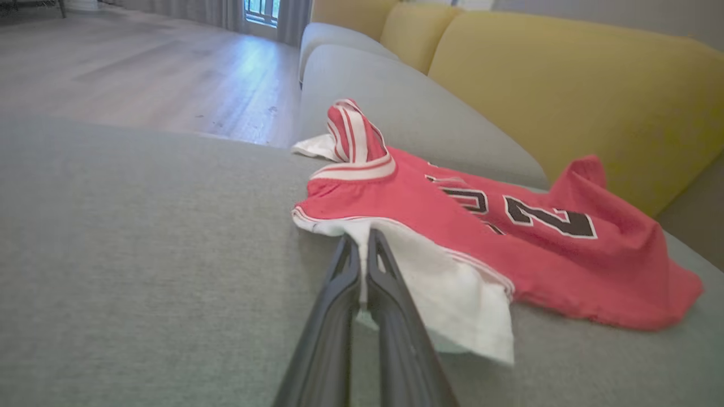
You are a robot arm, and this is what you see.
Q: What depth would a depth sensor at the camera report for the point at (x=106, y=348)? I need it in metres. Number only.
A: 0.111
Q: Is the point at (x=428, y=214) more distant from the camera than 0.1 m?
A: Yes
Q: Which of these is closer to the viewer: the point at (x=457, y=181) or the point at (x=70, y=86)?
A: point at (x=457, y=181)
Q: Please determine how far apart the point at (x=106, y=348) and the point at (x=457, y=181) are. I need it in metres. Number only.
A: 0.282
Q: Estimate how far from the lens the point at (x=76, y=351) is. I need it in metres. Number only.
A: 0.108
